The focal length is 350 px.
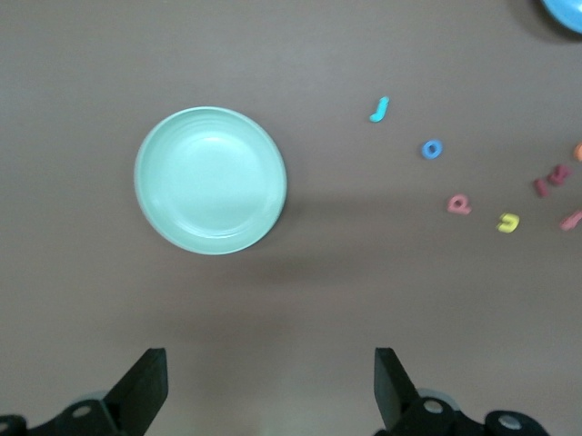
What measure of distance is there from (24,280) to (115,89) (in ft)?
1.038

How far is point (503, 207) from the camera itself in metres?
0.509

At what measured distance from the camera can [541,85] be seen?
46.7cm

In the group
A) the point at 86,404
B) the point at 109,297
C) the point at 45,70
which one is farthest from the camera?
the point at 109,297

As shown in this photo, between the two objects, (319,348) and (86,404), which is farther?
(319,348)

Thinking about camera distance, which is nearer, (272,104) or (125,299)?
(272,104)

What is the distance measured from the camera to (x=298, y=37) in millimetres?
446

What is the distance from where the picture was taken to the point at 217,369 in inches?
22.28

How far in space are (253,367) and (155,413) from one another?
45.9cm

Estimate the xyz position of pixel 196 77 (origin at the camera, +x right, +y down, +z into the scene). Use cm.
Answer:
(-12.6, -18.8, 45.6)

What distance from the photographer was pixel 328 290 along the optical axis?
535 millimetres

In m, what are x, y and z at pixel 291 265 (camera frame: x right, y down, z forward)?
(-0.004, 0.065, 0.524)

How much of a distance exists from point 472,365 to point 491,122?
0.387 metres

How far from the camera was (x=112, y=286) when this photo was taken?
52.6 cm

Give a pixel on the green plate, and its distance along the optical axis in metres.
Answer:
(209, 180), 0.485 metres

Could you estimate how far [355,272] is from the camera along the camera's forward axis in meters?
0.529

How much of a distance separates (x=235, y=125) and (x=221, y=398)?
1.435 feet

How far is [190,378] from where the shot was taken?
56.9cm
